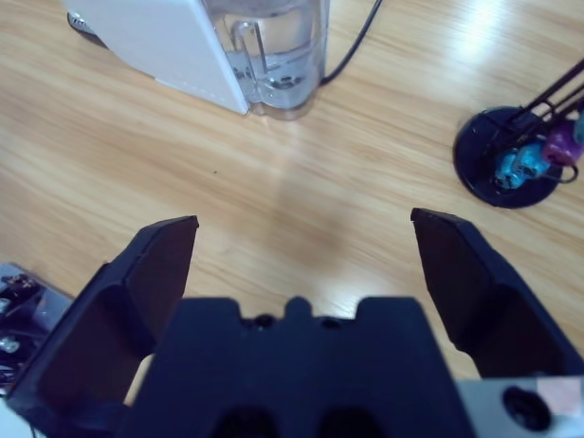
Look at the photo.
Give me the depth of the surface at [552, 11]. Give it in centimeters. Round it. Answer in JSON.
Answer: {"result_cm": 32}
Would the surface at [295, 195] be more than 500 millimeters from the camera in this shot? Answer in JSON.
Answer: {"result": false}
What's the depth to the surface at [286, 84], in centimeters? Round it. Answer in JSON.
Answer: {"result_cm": 27}
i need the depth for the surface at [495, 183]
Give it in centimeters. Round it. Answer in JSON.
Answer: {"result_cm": 27}
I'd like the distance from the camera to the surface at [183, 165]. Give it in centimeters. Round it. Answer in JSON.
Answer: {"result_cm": 33}
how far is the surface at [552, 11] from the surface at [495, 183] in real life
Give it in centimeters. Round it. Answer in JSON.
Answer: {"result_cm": 25}
